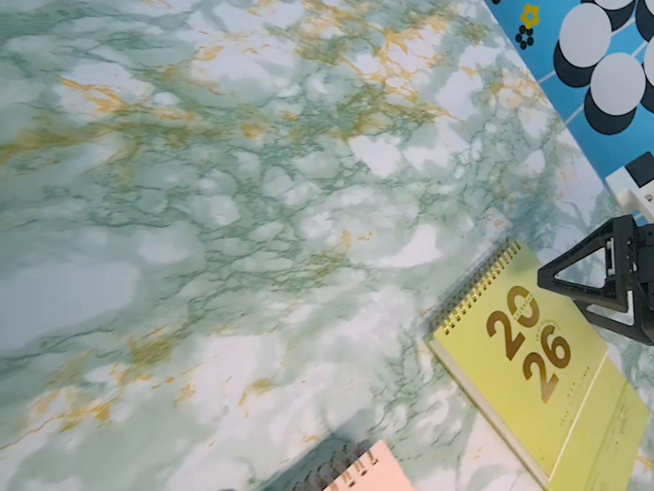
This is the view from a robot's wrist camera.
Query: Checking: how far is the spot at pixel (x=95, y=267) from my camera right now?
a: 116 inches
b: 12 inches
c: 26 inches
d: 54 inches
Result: b
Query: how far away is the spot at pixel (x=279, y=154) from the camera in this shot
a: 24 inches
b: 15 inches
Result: b
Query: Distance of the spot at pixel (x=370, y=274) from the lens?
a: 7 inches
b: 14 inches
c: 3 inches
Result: b
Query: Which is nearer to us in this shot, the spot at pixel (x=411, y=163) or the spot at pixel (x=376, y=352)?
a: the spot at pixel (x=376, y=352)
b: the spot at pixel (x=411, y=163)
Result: a
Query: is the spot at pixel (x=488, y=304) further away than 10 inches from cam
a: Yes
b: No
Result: a
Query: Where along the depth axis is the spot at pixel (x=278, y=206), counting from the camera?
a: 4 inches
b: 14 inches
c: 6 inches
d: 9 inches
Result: b
